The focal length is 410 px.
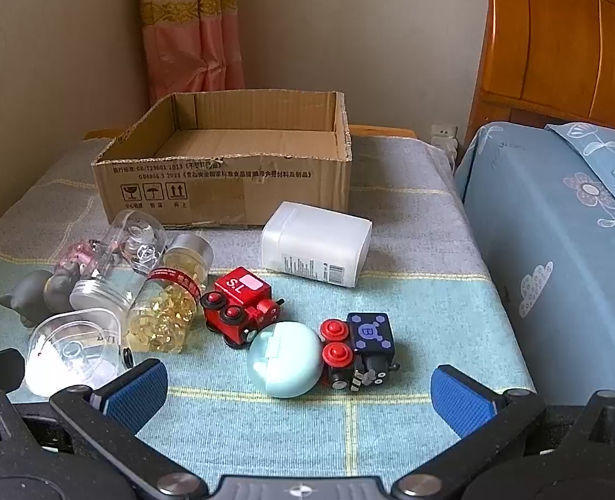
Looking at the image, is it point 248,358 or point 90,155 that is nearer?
point 248,358

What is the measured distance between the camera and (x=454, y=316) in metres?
0.325

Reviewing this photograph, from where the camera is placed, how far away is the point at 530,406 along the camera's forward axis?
0.079m

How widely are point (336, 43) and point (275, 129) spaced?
724 mm

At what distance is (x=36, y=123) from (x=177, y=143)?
0.281m

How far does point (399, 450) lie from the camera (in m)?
0.231

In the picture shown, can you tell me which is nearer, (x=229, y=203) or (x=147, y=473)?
(x=147, y=473)

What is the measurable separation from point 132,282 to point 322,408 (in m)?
0.168

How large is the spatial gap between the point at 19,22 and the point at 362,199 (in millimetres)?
600

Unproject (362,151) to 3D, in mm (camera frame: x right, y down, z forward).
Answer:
(78, -140, 569)

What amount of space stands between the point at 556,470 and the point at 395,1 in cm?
128.4

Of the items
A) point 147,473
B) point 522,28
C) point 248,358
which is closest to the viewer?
point 147,473

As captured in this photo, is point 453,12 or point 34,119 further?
point 453,12

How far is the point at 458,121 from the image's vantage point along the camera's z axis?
49.56 inches

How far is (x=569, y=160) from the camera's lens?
874mm

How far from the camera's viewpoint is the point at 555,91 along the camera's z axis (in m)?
0.962

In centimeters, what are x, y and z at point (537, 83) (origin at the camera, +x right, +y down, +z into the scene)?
(64.7, -47.7, 96.0)

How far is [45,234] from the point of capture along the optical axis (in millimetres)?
398

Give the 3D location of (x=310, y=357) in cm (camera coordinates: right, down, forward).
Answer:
(0.2, 7.0, 26.3)

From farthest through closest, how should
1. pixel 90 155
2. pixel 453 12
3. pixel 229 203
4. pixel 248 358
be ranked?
pixel 453 12 → pixel 90 155 → pixel 229 203 → pixel 248 358

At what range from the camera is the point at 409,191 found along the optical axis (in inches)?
19.08

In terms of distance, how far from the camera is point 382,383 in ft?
0.897

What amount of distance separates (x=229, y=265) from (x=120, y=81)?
71.7 cm
